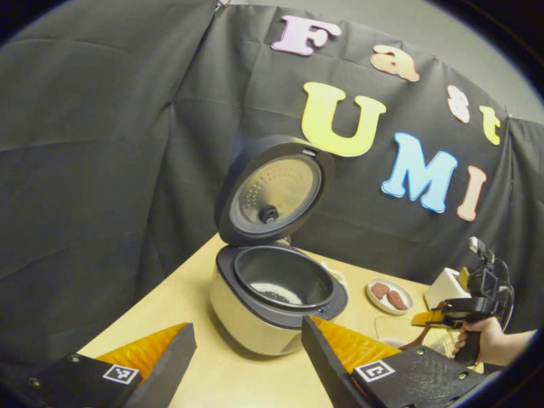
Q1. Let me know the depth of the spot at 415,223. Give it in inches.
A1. Roughly 34.9 in.

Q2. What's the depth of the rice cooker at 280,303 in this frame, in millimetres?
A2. Roughly 320 mm.

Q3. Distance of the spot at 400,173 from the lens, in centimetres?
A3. Roughly 85.7 cm.

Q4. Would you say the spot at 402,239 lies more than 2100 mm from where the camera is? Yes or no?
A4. No.

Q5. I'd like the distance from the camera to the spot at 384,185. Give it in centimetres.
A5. Roughly 87.6 cm.

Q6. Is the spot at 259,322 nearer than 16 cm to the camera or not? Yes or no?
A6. No.

